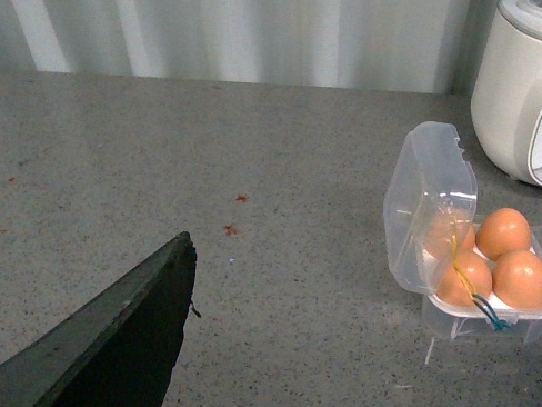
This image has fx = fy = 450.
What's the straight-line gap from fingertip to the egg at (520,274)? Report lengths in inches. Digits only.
9.8
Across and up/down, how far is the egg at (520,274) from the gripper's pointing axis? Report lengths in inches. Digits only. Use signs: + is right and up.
[4.8, -6.2]
